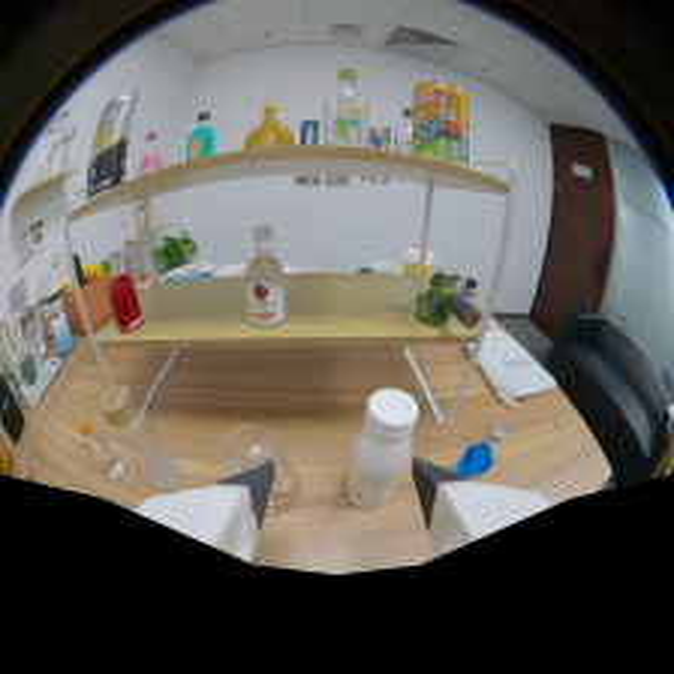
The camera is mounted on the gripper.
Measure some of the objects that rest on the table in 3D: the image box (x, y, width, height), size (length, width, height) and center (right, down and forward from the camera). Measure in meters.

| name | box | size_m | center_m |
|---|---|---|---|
| white bottle | [346, 388, 72, 121] | [0.045, 0.043, 0.151] | [0.037, 0.120, 0.219] |

